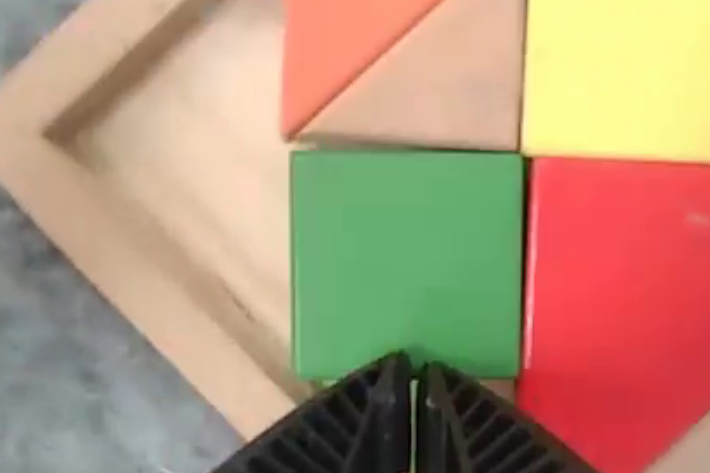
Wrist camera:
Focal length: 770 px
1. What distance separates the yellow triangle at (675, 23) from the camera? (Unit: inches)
approx. 4.8 in
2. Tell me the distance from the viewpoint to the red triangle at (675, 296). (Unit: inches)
approx. 4.9 in
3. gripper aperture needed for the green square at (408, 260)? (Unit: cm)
approx. 3.7 cm
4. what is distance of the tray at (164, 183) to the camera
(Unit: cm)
approx. 12.9 cm
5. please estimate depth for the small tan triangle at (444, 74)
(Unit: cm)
approx. 12.2 cm
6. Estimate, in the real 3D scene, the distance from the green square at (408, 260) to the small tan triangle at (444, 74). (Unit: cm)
approx. 3.0 cm
